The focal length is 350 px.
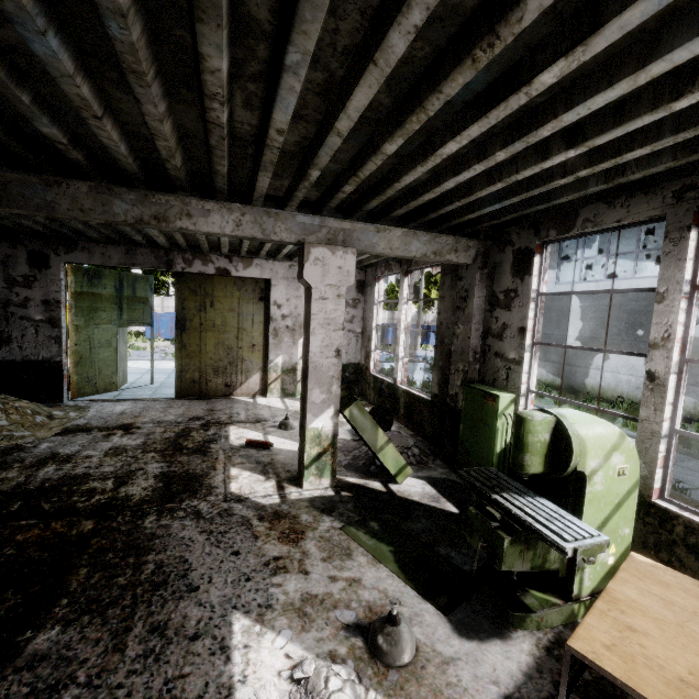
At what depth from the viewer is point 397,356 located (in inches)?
387

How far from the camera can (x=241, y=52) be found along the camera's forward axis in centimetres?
247

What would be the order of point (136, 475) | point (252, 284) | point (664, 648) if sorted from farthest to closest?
point (252, 284), point (136, 475), point (664, 648)

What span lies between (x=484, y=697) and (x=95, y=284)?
12.5 metres

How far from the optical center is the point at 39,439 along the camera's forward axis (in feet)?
23.6

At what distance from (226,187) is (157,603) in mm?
4947

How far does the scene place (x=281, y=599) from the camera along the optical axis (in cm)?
354

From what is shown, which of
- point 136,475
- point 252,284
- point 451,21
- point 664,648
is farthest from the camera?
point 252,284

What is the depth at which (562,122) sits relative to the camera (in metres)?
2.82

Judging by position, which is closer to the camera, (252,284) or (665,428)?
(665,428)

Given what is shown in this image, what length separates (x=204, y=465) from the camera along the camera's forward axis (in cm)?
644

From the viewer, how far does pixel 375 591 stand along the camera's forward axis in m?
3.70

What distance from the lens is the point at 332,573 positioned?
3.94 m

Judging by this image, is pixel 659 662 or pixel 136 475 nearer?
pixel 659 662

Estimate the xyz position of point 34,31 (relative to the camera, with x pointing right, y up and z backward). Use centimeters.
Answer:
(-193, 195, -216)

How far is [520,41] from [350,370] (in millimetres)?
10658

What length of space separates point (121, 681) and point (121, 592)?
3.24 feet

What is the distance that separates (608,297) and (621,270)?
7.41 m

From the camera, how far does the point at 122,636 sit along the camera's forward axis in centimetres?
305

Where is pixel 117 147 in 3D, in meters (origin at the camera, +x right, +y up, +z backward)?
(-2.46, 2.13, -3.72)

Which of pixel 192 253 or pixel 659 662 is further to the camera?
pixel 192 253

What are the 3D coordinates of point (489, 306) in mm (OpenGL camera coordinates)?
(2551, 788, -6407)

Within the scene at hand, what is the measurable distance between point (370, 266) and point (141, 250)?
6.87 meters
